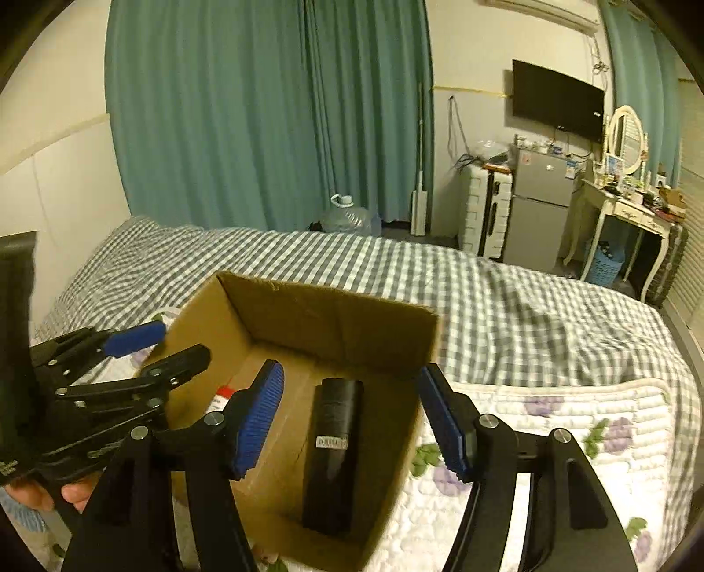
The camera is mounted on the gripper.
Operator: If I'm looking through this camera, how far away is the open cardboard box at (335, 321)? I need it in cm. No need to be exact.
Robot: 24 centimetres
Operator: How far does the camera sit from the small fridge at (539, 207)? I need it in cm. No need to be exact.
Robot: 129 centimetres
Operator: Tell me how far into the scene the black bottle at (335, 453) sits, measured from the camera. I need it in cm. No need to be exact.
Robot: 21 centimetres
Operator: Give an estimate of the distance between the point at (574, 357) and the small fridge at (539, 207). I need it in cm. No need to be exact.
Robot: 151 centimetres
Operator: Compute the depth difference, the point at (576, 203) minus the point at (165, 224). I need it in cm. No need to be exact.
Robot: 35 centimetres
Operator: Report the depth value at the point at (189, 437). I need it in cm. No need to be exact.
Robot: 7 centimetres
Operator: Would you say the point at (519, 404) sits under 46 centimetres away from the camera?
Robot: yes
